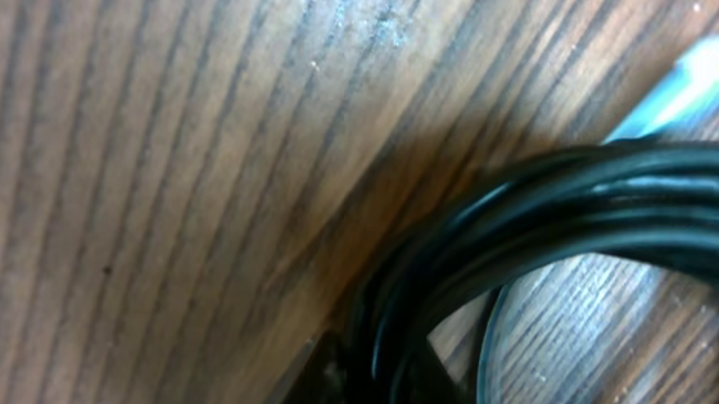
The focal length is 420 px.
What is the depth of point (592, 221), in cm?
8.6
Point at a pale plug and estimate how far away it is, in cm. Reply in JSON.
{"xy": [718, 60], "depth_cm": 8.3}
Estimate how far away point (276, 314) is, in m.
0.10
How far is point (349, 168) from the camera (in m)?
0.09
